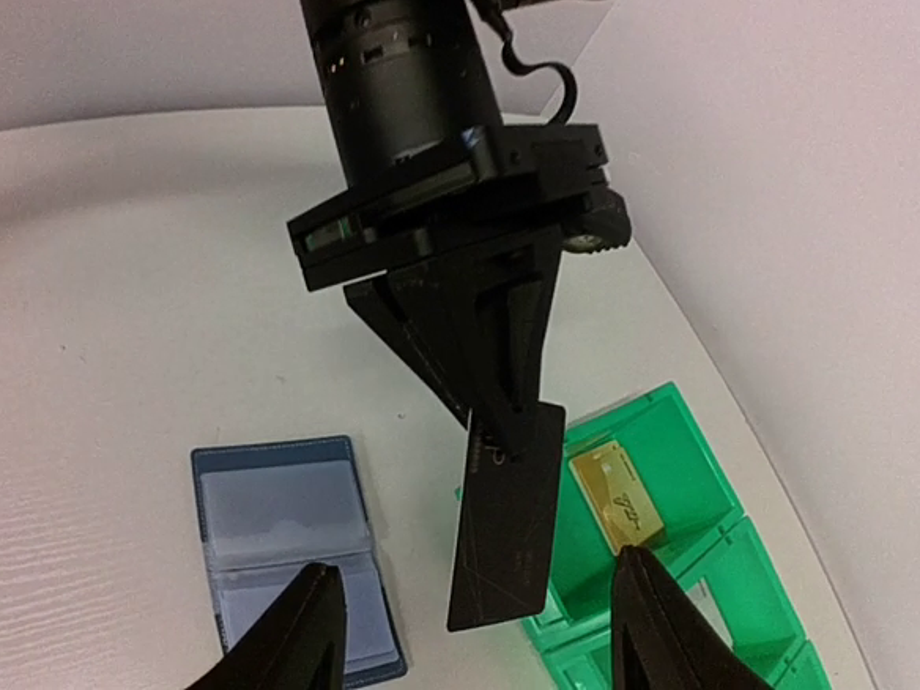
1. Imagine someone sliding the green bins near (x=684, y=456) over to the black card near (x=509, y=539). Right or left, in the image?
Left.
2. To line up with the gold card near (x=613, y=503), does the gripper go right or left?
Right.
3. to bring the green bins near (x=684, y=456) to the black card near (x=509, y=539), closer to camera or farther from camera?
Closer.
